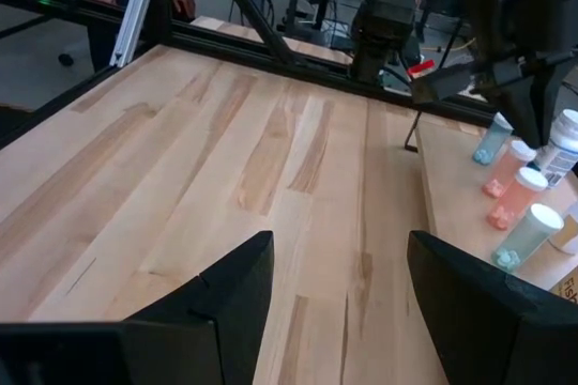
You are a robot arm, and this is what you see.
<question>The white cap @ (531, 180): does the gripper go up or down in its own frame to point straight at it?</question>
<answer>down</answer>
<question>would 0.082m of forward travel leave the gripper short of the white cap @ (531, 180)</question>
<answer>yes</answer>
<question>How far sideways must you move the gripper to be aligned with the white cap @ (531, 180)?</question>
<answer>right 0.184m</answer>
